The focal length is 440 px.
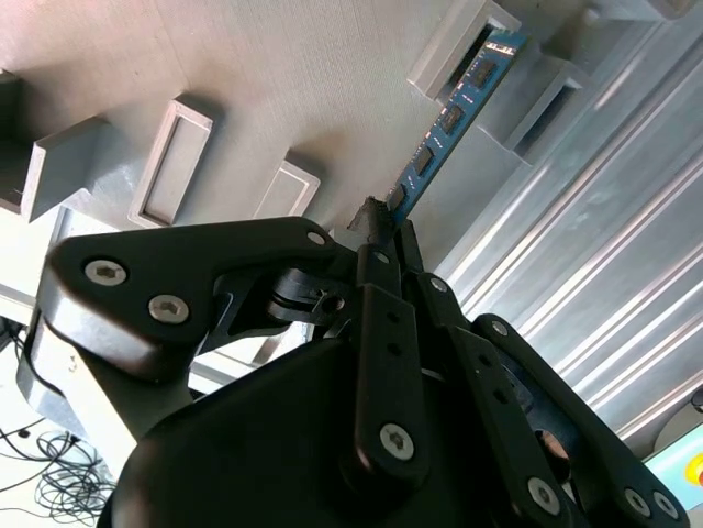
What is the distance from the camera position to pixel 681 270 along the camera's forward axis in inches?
8.88

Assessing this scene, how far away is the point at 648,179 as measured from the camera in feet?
0.655

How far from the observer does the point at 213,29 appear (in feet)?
0.525

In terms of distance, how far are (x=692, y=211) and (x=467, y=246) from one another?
11.0 centimetres

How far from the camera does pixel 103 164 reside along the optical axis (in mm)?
186

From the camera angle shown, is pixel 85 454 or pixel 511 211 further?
pixel 85 454

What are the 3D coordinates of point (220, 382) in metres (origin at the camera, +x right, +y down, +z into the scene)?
(-0.079, 0.074, 0.263)

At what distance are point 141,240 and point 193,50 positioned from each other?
0.352ft

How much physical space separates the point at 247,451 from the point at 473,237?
0.174 metres

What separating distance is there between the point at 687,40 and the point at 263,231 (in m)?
0.184

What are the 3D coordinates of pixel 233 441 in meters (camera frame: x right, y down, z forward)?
(-0.017, 0.026, 0.062)

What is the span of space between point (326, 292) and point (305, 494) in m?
0.060

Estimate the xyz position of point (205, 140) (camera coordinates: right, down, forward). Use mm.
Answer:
(-57, -47, 171)

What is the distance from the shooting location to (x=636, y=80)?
0.583 ft

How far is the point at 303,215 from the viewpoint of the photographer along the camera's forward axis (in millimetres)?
199

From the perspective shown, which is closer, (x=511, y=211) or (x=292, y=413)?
(x=292, y=413)

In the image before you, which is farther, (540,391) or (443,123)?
(443,123)

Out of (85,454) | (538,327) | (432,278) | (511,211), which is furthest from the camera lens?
(85,454)

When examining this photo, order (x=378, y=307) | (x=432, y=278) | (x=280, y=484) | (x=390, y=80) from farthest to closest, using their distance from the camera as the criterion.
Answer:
(x=390, y=80)
(x=432, y=278)
(x=378, y=307)
(x=280, y=484)

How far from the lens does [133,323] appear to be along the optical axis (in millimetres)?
70

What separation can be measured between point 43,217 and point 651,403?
364 millimetres

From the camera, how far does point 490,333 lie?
0.118 metres

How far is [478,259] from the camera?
0.722ft
